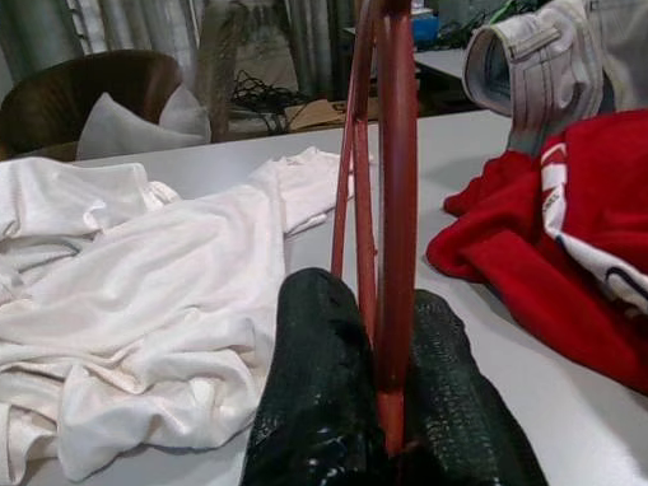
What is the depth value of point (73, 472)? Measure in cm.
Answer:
The camera sees point (73, 472) at a depth of 25.2 cm.
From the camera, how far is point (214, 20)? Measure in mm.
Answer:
Along the camera's viewing axis, point (214, 20) is 1381 mm out.
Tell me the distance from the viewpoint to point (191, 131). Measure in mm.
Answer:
Relative to the camera, point (191, 131) sits at a depth of 1377 mm.
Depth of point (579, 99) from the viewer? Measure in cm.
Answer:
Point (579, 99) appears at a camera distance of 45.1 cm.
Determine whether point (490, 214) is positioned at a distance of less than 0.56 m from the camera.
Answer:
Yes
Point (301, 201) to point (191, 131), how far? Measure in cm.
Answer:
The distance separating point (301, 201) and point (191, 131) is roughly 93.3 cm.
